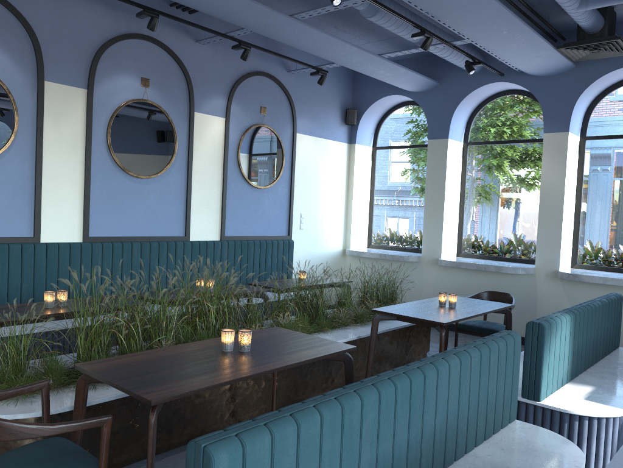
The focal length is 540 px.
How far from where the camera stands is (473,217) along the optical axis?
7.86m

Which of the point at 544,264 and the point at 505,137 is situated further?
the point at 505,137

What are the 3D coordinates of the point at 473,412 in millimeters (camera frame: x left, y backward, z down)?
(-777, -2594, 856)

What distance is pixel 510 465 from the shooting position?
2.49m

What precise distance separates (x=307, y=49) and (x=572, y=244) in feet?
13.6

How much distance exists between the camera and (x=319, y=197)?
8223mm

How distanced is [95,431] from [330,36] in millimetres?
4473

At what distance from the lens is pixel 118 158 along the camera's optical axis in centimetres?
569

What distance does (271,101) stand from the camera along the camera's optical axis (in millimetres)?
7322

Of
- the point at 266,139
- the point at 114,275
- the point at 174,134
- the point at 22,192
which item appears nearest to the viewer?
the point at 22,192

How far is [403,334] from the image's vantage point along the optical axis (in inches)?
217

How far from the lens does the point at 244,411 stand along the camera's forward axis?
391 cm

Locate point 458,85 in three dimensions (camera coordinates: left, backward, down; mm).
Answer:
(-2036, -7476, -2053)

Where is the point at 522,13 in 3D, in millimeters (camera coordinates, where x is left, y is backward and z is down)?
(-2260, -5767, -2351)

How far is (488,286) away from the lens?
23.6 feet

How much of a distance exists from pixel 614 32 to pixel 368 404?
18.5 feet

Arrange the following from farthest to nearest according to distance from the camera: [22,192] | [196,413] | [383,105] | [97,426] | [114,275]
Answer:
[383,105] > [114,275] > [22,192] > [196,413] > [97,426]

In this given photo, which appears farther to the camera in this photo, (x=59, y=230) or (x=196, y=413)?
(x=59, y=230)

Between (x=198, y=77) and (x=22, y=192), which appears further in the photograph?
(x=198, y=77)

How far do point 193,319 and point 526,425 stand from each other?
2321 millimetres

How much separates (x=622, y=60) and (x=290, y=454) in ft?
20.9

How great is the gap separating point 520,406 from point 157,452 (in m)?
2.33

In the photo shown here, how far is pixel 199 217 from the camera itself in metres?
6.54
